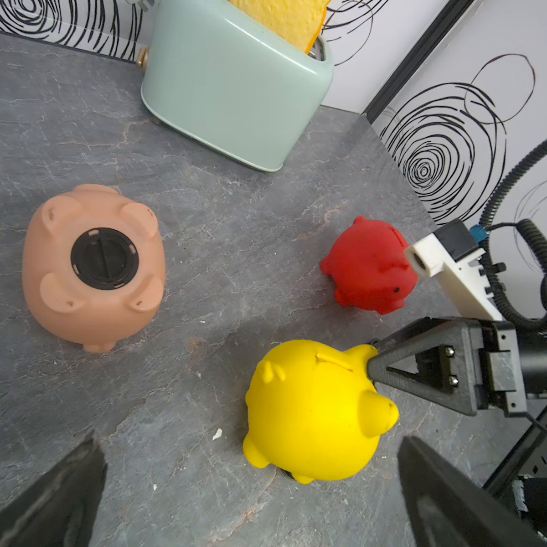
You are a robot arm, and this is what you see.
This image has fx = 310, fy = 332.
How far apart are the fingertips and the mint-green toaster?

about 392 mm

